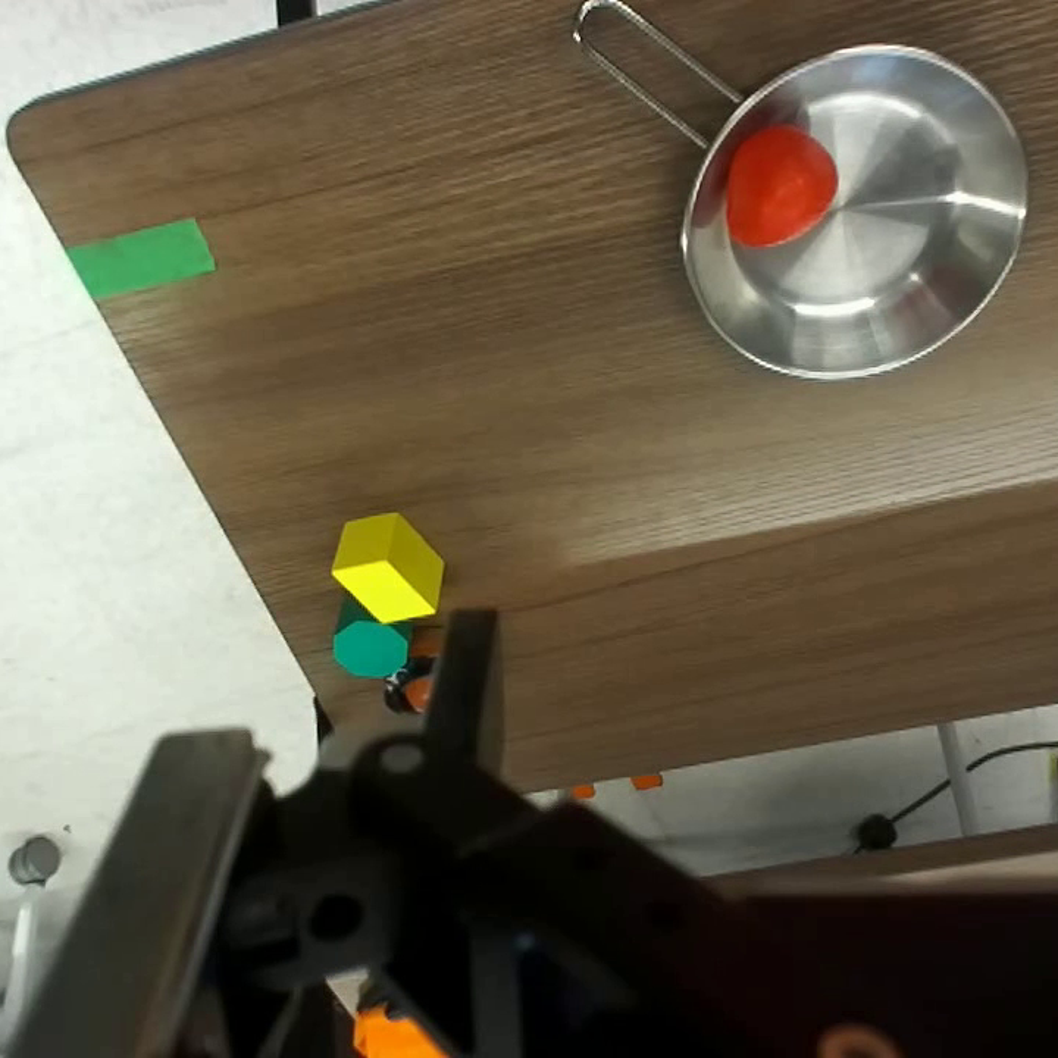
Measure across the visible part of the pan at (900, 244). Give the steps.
Real size ≈ 12.5 cm
Edge pixels: (762, 366), (811, 59)
Size in pixels = sqrt((811 - 762)^2 + (366 - 59)^2) = 311 px
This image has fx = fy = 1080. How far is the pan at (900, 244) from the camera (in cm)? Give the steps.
Distance from the camera = focal length * real size / size in pixels = 1080 * 12.5 / 311 = 43.4 cm
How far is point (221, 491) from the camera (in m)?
0.530
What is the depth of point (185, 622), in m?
1.447
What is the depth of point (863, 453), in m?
0.515
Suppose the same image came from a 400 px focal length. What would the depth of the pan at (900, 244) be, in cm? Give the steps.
Distance from the camera = focal length * real size / size in pixels = 400 * 12.5 / 311 = 16.1 cm
